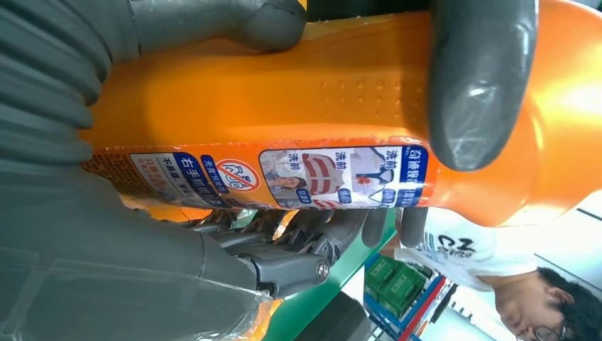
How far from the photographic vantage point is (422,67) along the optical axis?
8.9cm

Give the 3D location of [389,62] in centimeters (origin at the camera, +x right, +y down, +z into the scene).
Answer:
(2.7, -3.4, 9.2)

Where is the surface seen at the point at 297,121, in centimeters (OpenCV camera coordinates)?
(-0.1, -1.8, 10.1)

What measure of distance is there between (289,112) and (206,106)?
0.099 feet

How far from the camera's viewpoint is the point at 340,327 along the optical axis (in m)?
0.78

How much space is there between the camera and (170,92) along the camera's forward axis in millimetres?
109

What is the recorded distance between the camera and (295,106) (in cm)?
10.0

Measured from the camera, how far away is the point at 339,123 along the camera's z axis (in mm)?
99

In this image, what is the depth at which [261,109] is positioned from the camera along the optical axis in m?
0.10

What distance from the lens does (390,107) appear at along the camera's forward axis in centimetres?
9.5

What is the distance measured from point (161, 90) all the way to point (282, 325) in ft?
2.14

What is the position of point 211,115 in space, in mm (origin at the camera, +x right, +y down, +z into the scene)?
(-31, -21, 107)

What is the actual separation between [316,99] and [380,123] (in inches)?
0.86

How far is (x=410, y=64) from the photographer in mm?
90

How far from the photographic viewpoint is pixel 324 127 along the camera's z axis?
10.0 cm
